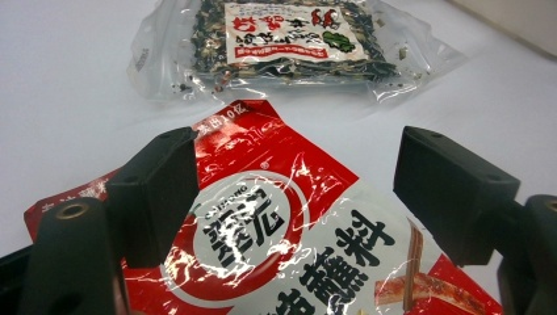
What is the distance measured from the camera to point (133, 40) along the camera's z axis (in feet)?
0.840

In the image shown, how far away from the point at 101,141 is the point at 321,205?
14.6 centimetres

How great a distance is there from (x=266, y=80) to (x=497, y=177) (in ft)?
0.559

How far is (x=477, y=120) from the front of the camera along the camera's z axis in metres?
0.235

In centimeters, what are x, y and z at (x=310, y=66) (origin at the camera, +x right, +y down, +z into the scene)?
(2.5, -7.2, 22.4)

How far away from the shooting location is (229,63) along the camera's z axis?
224 millimetres

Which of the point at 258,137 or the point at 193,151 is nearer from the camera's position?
the point at 193,151

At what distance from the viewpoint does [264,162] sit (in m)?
0.181

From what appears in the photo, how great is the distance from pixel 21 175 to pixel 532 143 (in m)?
0.356

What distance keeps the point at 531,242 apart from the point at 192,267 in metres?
0.128

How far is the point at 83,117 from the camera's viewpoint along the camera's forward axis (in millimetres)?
194

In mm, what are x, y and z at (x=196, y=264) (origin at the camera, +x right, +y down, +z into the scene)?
(-40, 52, 139)

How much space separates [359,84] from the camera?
0.226 meters

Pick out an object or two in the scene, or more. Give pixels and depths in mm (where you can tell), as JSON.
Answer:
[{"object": "red packet", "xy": [309, 251], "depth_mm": 148}, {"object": "clear packet", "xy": [289, 40]}]

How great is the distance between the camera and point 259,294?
0.133 m

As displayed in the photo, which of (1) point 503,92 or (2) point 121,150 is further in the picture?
(1) point 503,92

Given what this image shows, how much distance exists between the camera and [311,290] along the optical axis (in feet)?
0.445

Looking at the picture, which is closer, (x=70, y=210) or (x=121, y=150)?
(x=70, y=210)
